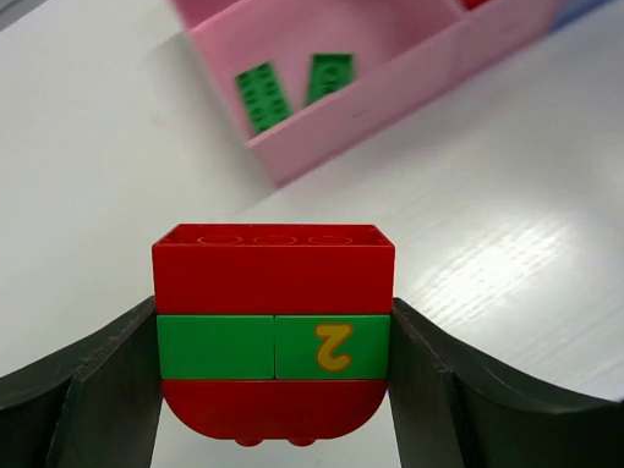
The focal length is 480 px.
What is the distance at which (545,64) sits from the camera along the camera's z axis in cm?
34.5

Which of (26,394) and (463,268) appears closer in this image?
(26,394)

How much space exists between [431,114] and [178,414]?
0.286 meters

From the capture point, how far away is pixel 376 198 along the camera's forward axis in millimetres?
338

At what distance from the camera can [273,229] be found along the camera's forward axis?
13.6 cm

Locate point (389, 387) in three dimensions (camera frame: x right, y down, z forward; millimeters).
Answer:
(22, 43, 133)

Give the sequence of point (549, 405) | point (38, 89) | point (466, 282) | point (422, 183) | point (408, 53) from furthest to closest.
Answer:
point (38, 89) → point (422, 183) → point (466, 282) → point (408, 53) → point (549, 405)

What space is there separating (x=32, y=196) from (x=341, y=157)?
254 mm

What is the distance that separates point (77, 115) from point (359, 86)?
253mm

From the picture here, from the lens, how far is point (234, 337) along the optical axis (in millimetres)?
125

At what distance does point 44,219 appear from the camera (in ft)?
1.237

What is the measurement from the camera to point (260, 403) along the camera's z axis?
12.9 cm

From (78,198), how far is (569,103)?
37.1 centimetres

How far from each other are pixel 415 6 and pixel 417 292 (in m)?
0.195

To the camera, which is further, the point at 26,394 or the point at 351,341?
the point at 351,341

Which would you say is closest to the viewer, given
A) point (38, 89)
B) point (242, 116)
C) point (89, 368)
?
point (89, 368)

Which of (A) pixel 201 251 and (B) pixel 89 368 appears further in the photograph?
(A) pixel 201 251

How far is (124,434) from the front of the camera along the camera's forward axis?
0.335 ft

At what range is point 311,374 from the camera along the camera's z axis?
0.128 m

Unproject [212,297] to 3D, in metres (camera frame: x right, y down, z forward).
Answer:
(-0.026, 0.016, 0.123)

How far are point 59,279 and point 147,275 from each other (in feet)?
0.242

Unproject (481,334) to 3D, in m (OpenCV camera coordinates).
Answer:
(0.107, 0.064, 0.304)

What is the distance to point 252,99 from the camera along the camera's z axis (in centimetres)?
35.7
